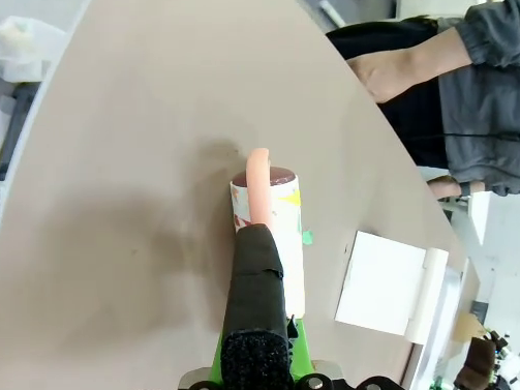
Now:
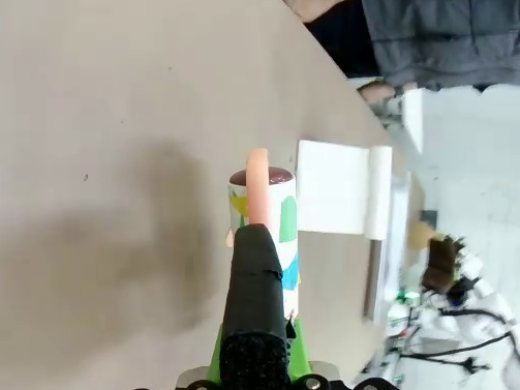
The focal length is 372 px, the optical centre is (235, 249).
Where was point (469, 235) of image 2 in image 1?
[515, 333]
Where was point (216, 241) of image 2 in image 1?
hidden
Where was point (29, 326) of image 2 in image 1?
[46, 378]
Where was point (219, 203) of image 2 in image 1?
hidden
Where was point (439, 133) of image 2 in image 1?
[502, 225]
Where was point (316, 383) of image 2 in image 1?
on the gripper
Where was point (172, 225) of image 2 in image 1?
[209, 304]
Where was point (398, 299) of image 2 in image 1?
[431, 389]
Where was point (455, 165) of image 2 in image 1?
[513, 259]
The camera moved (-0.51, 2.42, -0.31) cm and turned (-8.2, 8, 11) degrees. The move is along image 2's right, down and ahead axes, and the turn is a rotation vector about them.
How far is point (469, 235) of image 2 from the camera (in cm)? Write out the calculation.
Match in image 1: (515, 333)
Lens distortion: too large to triangulate
Estimated depth ~ 347.9 cm
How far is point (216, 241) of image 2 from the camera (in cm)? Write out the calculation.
Match in image 1: hidden, so can't triangulate
Estimated depth ~ 29.8 cm
